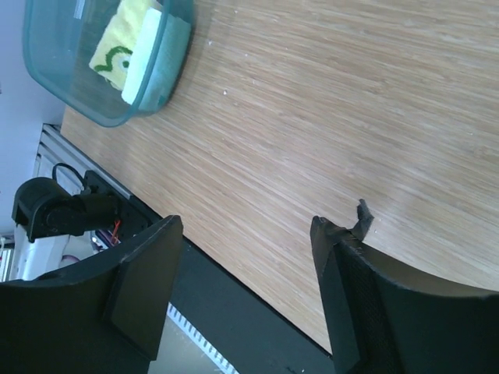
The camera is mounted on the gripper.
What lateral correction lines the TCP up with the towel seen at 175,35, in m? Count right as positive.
-0.096
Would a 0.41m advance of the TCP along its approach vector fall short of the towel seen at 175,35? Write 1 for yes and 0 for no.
0
